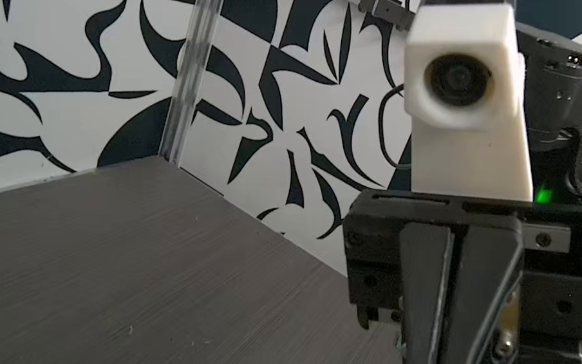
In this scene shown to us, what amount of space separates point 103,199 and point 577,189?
755 mm

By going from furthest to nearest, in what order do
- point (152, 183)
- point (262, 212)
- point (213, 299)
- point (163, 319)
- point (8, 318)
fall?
1. point (262, 212)
2. point (152, 183)
3. point (213, 299)
4. point (163, 319)
5. point (8, 318)

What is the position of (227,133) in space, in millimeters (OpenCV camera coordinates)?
(-121, -99, 981)

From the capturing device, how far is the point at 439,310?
0.426 feet

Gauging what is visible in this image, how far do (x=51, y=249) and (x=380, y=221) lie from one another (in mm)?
633

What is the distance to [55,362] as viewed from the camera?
0.548 metres

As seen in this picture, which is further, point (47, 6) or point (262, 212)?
point (262, 212)

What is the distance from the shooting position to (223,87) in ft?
3.157

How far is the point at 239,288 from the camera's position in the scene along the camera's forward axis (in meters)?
0.719

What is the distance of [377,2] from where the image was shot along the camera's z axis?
0.716m

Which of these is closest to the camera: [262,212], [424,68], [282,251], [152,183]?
[424,68]

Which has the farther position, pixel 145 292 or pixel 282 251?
pixel 282 251

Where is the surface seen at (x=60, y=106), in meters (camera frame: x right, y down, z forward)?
(-0.352, -0.116, 0.813)

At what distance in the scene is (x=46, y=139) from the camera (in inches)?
32.37

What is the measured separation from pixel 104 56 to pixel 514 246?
0.817 metres

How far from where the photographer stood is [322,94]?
2.767ft

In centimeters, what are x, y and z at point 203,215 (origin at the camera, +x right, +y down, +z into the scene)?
(-14.7, 5.5, 86.1)

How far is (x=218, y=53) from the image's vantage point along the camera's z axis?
3.119ft

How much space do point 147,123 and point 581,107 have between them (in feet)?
2.894

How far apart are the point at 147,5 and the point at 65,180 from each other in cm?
31.0

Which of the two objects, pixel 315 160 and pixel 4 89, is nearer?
pixel 4 89

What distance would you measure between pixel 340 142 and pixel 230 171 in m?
0.273

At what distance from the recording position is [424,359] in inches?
4.72
